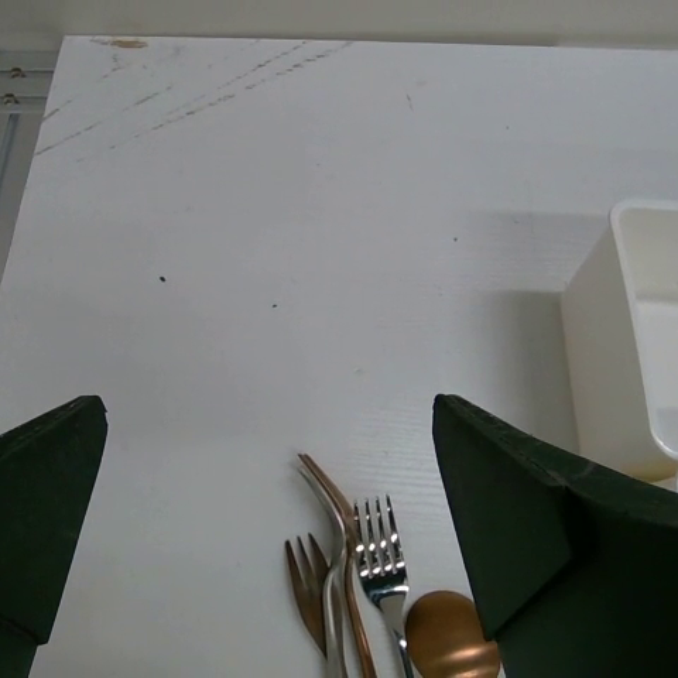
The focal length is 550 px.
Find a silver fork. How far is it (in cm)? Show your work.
Position in the image: (382, 561)
Endpoints: (364, 592), (407, 585)
Size in pixels = sqrt((407 - 364)^2 + (592 - 585)^2) = 44 px
Physical size: about 2.5 cm
Distance = focal length * physical size / size in pixels = 550 * 2.5 / 44 = 31.2 cm
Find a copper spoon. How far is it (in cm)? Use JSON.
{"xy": [444, 634], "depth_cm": 29.8}
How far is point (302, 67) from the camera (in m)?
0.459
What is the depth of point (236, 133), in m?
0.433
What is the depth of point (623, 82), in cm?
45.3
